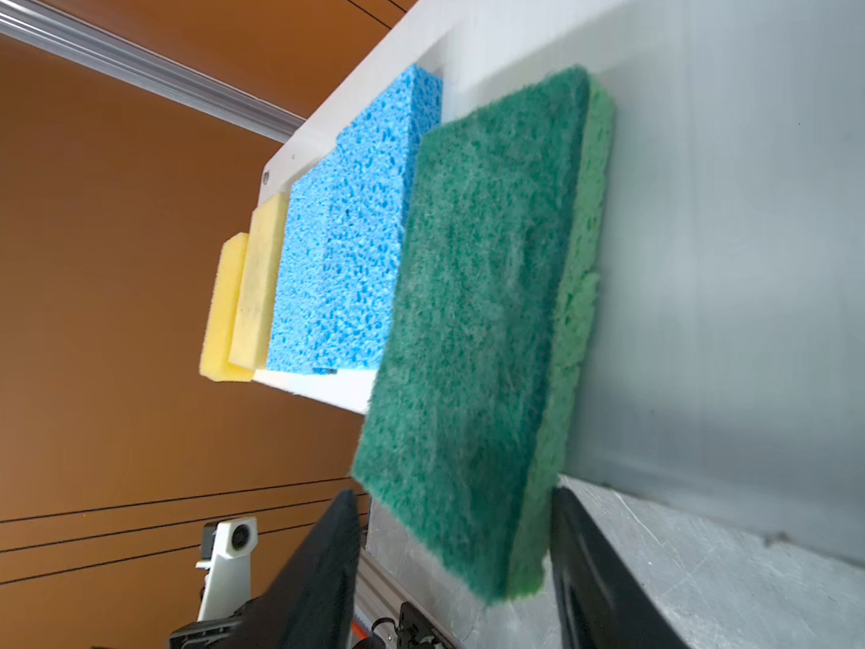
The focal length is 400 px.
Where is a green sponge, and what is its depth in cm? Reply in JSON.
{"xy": [483, 315], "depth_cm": 10.7}
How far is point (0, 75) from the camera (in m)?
0.545
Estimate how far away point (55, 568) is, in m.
0.560
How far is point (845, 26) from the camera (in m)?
0.075
